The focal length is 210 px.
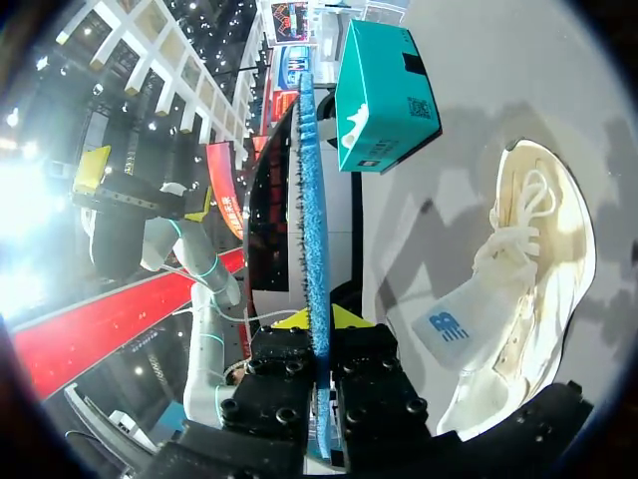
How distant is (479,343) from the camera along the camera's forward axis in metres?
0.088

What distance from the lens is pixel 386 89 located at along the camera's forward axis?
0.973 feet

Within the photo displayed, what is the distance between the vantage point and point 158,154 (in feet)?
12.330

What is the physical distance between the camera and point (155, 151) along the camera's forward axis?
3648mm

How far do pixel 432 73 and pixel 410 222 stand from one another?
34.0 cm

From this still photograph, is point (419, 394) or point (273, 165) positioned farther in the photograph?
point (273, 165)

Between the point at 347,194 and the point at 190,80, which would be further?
the point at 190,80

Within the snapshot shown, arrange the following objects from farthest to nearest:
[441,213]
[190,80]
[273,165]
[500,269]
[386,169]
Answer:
[190,80] → [273,165] → [386,169] → [441,213] → [500,269]

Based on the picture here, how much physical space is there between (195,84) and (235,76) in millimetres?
1759

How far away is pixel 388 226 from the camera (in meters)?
0.628

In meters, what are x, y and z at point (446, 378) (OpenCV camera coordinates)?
(0.224, 0.273, 0.266)

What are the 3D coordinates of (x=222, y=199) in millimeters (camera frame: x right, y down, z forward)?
(-2850, -865, 5467)

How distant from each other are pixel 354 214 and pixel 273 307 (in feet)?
5.453

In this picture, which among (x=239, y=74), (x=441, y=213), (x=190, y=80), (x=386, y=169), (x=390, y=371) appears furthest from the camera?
(x=239, y=74)

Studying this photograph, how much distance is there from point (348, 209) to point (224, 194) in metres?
4.243

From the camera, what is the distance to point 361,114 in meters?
0.444

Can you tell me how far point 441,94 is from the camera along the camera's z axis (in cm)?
27.8

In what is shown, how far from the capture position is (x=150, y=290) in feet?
11.441

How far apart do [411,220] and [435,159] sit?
165 millimetres

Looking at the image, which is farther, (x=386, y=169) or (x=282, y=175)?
(x=282, y=175)

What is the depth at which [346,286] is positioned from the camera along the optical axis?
2.624 metres

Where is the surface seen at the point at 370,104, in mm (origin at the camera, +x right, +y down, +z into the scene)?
(76, -204, 295)

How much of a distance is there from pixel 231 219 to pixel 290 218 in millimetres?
3639
